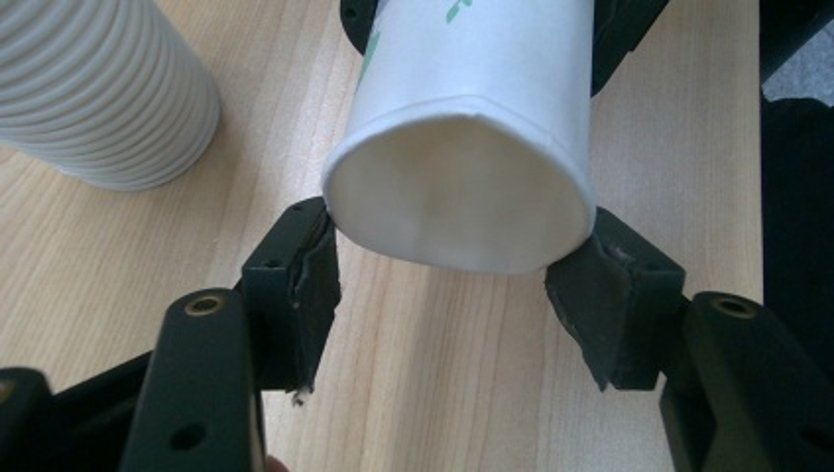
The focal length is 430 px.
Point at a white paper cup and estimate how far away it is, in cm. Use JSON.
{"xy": [459, 191], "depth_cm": 8.2}
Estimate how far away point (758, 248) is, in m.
0.182
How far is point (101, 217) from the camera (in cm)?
18.0
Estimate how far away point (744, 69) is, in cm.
20.5
